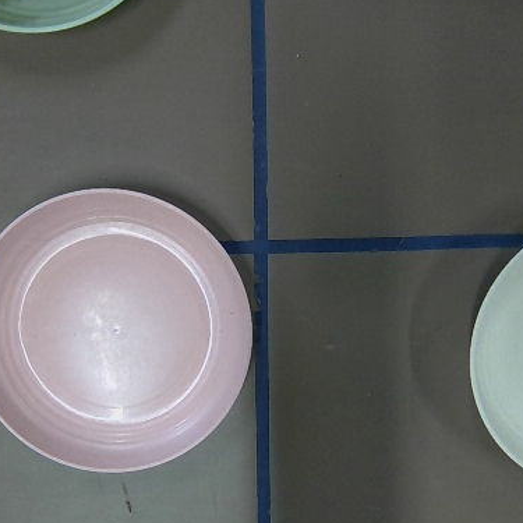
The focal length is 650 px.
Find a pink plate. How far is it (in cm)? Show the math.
Position in the image: (110, 318)
Endpoints: (108, 190), (108, 470)
Apparent size = 470 − 190 = 280 px
True size ≈ 20.5 cm
Depth = focal length × true size ÷ apparent size = 650 × 20.5 ÷ 280 = 47.6 cm
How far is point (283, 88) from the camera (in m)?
0.456
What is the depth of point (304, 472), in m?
0.497
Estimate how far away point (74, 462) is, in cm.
47.9
